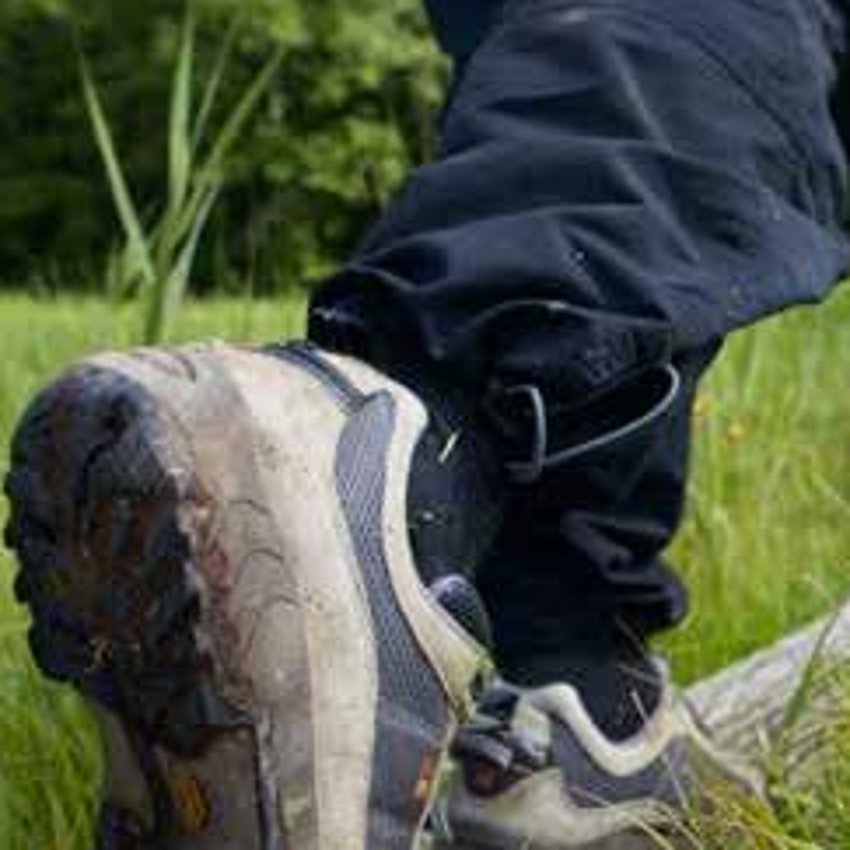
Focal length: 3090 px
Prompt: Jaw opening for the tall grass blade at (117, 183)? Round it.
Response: 1 cm

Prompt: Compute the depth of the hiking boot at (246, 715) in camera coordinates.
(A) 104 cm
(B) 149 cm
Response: (A)

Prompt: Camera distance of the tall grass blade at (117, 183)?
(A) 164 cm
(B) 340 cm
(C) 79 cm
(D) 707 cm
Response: (A)

